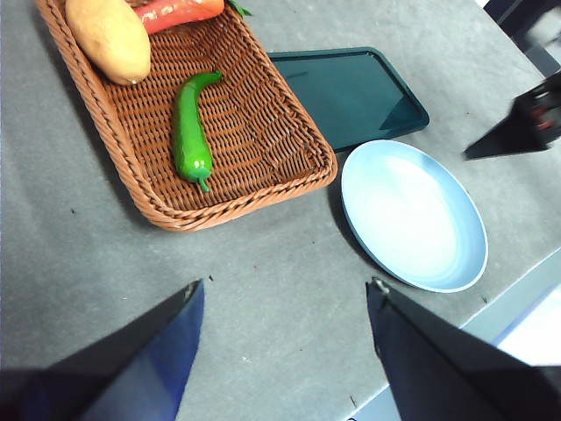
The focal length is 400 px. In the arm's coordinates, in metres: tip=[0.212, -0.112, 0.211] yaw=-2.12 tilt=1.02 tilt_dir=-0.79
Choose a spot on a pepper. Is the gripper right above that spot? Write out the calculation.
Pepper: at (191, 132)
Going straight down, the gripper lands at: (186, 402)
Error right in the picture ≈ -0.034 m
Error up in the picture ≈ 0.213 m
Picture right, in the arm's axes = (cos(yaw), sin(yaw)) = (cos(-2.12), sin(-2.12)) = (-0.522, -0.853)
Picture up, in the arm's axes = (-sin(yaw), cos(yaw)) = (0.853, -0.522)
Move = error right * picture right + error up * picture up = -0.034 * (-0.522, -0.853) + 0.213 * (0.853, -0.522) = (0.199, -0.082) m
Goal = tip + move = (0.212, -0.112) + (0.199, -0.082) = (0.411, -0.194) m
Length of the move = sqrt(0.199^2 + (-0.082)^2) = 0.215 m
Lined up (within 0.02 m)? 0.215 >= 0.02, so no
